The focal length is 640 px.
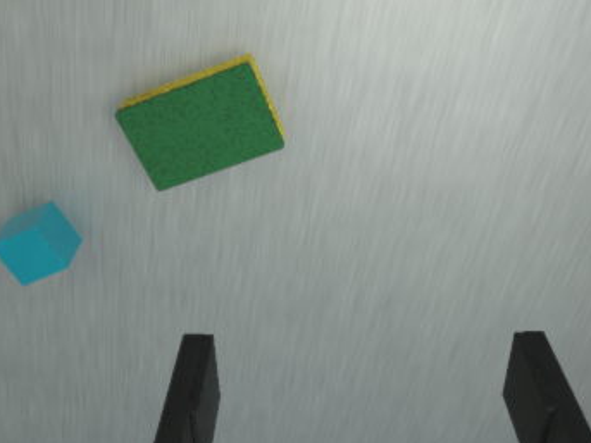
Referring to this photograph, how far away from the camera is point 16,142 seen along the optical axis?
0.442m

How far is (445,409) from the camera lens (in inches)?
22.74

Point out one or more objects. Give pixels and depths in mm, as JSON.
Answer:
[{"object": "cube", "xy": [37, 243], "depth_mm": 440}, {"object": "sponge", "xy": [202, 123], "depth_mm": 408}]

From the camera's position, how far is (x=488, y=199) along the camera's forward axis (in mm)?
465

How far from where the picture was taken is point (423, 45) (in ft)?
1.339

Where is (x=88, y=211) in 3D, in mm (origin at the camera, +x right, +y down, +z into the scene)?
(-149, -7, 470)

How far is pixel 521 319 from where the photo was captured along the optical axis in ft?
1.720

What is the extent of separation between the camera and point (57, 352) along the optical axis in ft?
1.768

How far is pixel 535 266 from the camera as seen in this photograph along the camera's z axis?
0.496 metres

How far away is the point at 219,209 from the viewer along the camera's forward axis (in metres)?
0.469
